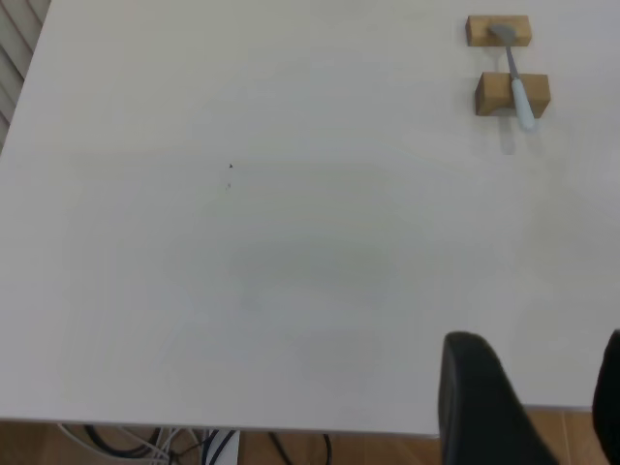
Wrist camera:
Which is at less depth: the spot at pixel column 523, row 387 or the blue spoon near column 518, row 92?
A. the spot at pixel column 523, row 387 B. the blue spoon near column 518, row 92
A. the spot at pixel column 523, row 387
